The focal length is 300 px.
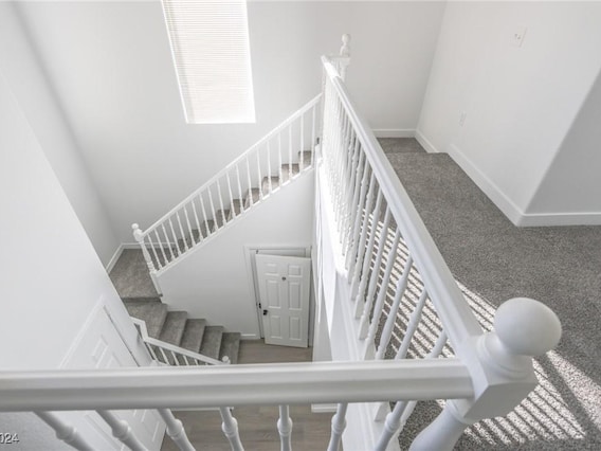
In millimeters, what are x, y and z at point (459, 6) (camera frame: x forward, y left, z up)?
(2909, -1531, 2104)

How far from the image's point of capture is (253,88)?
3.56m

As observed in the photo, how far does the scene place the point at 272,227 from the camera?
11.5 feet

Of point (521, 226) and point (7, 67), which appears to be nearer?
point (521, 226)

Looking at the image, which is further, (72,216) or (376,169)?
(72,216)

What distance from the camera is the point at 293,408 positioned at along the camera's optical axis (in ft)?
12.1

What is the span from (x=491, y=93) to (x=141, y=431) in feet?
13.4

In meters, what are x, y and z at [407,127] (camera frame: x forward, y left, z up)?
(3.89, -1.38, 1.26)

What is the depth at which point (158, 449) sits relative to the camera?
9.76 ft

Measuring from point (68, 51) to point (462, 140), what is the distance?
4261 mm

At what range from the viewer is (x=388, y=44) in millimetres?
3351

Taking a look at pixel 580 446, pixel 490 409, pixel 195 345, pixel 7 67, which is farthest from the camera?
pixel 195 345

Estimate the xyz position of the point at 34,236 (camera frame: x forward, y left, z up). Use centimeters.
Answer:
(159, 143, -6)

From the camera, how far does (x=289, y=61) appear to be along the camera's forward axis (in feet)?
11.2

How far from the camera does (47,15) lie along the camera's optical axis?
313 centimetres

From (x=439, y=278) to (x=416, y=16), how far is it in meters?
3.59

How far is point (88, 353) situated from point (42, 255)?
2.41 feet

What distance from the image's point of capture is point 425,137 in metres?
3.64

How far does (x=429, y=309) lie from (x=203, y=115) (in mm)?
3451

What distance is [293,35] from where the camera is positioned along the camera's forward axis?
3289 millimetres

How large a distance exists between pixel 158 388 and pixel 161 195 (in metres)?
4.20

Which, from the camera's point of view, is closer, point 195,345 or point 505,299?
point 505,299

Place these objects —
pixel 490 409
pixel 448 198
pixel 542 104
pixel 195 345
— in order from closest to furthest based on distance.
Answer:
pixel 490 409 < pixel 542 104 < pixel 448 198 < pixel 195 345
